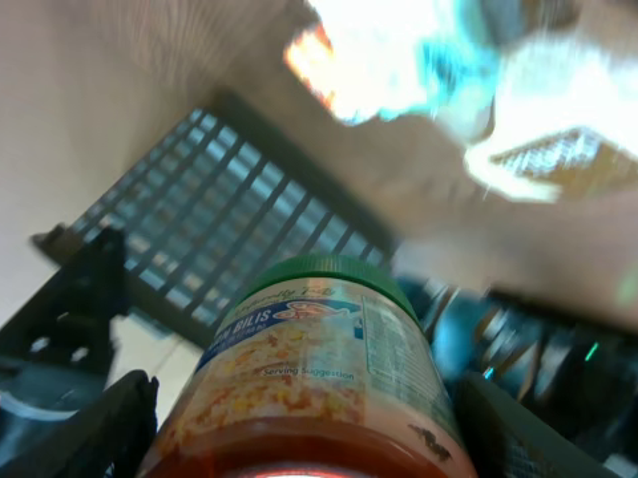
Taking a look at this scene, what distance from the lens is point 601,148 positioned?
0.20 metres

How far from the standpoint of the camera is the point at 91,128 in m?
0.73

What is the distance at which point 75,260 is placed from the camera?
0.841 ft

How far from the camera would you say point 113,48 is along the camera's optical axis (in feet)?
2.29

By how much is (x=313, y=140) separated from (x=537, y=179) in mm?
285

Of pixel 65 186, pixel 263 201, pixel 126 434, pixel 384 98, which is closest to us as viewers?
pixel 126 434

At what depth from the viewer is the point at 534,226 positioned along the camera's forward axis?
0.35 m

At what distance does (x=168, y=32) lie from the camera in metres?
0.49

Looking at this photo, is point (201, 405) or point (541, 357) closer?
point (201, 405)

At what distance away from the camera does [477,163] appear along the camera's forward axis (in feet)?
0.88

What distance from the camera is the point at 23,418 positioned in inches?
10.66

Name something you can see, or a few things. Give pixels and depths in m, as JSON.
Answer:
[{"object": "jar", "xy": [320, 359], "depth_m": 0.077}]

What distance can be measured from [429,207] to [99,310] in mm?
325

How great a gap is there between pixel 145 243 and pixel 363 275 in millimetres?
413

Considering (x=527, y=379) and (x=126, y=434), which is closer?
(x=126, y=434)

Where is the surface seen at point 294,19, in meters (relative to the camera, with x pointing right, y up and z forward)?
(-0.018, 0.162, 0.316)

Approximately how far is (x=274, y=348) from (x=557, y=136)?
185mm

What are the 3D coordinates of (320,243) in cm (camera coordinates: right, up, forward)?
(0.3, -0.6, 54.8)
